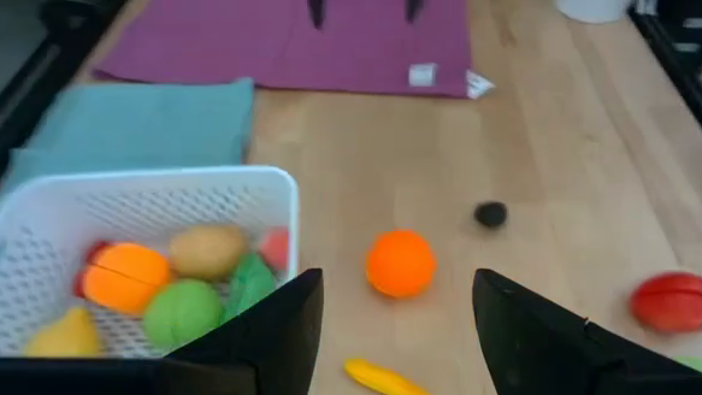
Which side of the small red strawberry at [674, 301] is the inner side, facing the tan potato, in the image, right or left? Left.
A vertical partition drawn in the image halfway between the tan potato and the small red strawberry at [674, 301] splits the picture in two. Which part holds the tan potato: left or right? Left.
